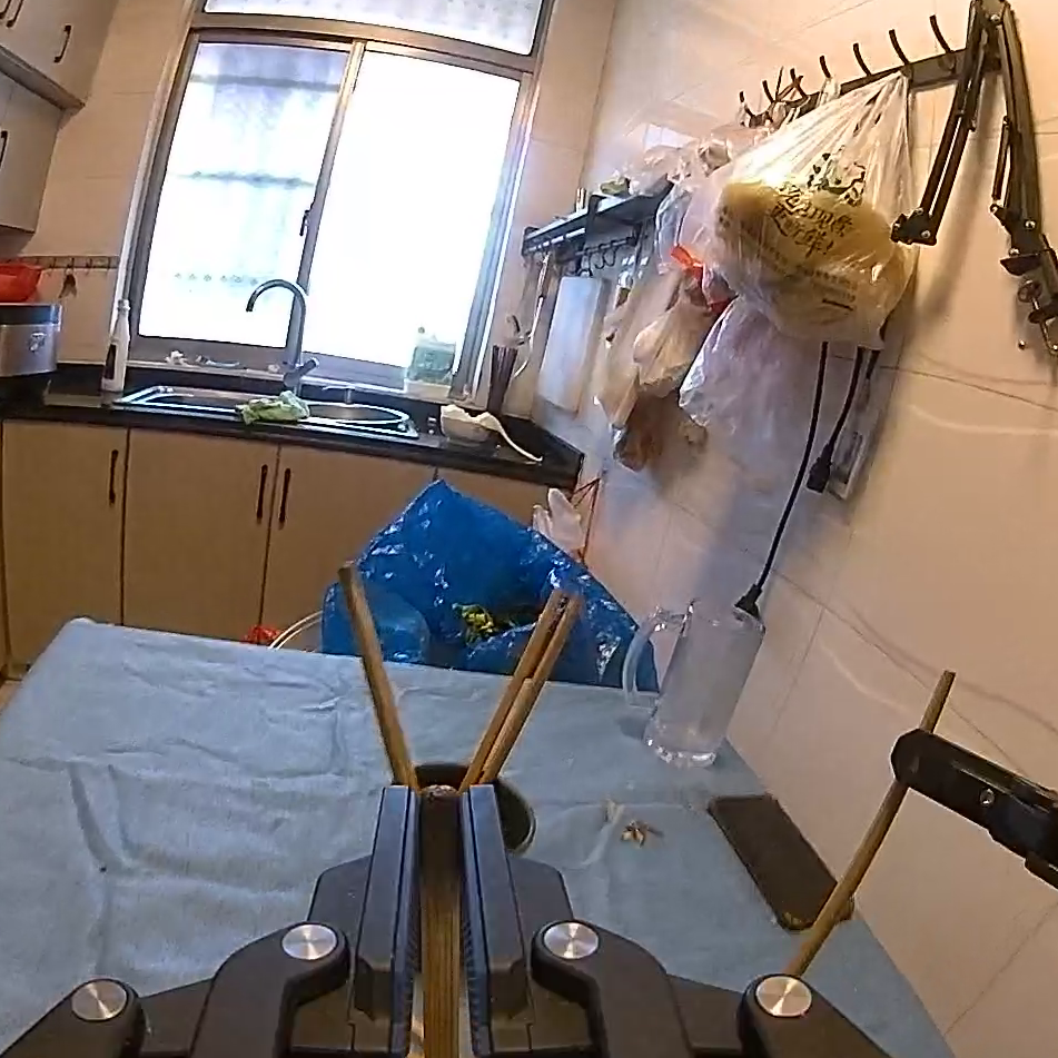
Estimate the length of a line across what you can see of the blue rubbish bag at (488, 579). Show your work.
True size ~ 37.0 cm
Edges: (357, 564), (611, 595)
Size in the image = sqrt((611 - 357)**2 + (595 - 564)**2) = 256 px
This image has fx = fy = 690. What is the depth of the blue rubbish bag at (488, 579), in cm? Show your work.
Distance = focal length * true size / size in the image = 690 * 37.0 / 256 = 99.7 cm
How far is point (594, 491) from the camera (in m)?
1.474
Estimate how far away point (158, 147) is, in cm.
163.4
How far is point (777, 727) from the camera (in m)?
0.781
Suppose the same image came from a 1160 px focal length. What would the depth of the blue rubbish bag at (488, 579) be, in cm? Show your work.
Distance = focal length * true size / size in the image = 1160 * 37.0 / 256 = 167.7 cm
